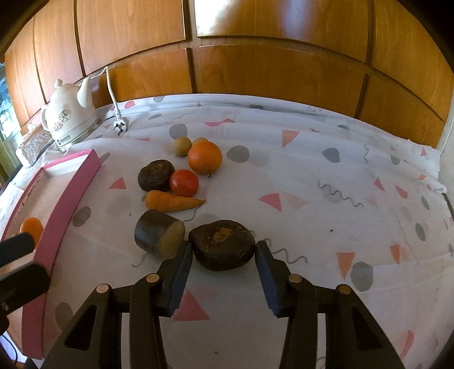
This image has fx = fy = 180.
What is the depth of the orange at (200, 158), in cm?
19.5
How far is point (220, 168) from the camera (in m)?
0.209
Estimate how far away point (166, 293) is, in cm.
7.1
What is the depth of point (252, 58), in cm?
26.9
